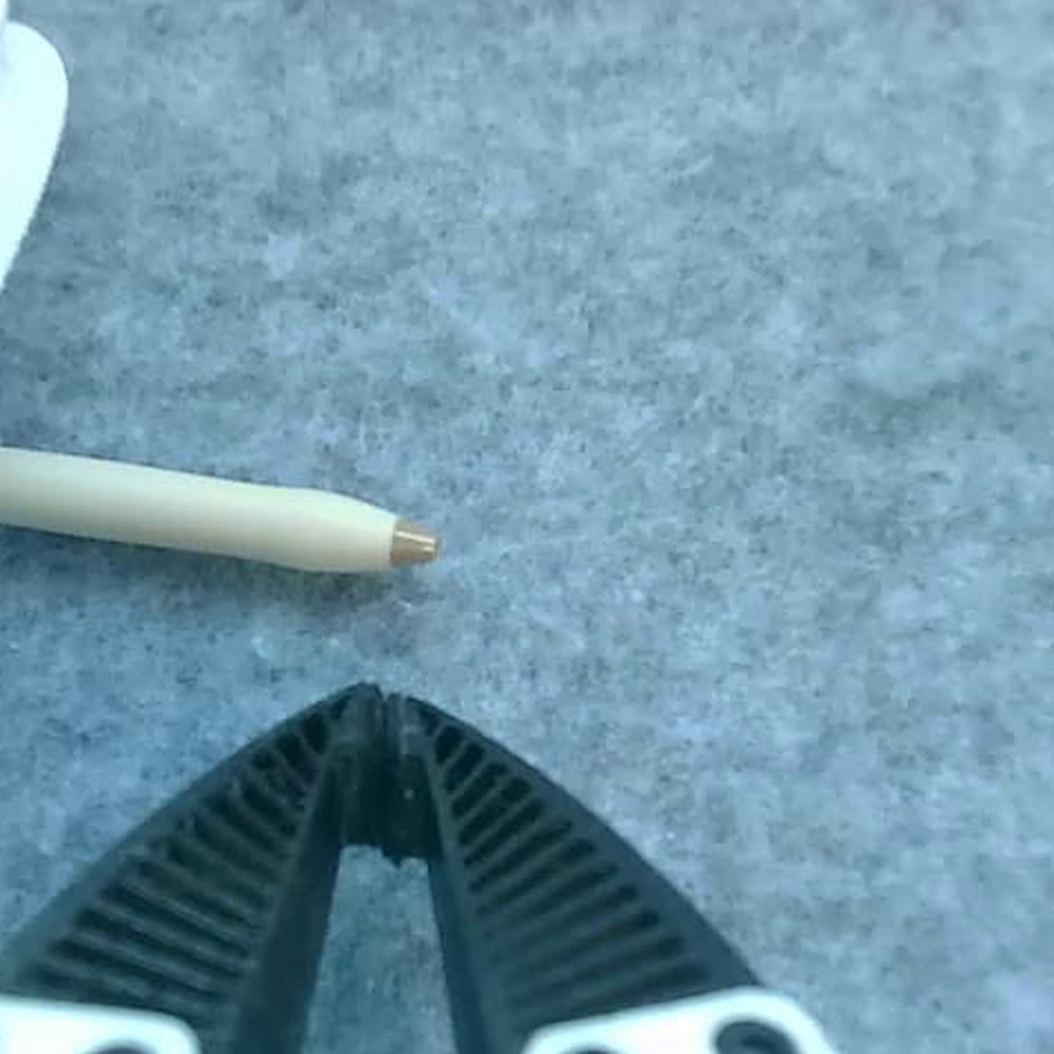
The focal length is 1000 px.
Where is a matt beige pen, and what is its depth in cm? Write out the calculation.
Position in the image: (21, 489)
Opposite edges: (172, 547), (184, 473)
Size in pixels = sqrt((184 - 172)^2 + (547 - 473)^2) = 75 px
True size ≈ 1.1 cm
Depth = focal length * true size / size in pixels = 1000 * 1.1 / 75 = 14.7 cm
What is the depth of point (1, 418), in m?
0.15
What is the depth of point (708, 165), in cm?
15.9
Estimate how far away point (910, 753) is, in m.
0.13
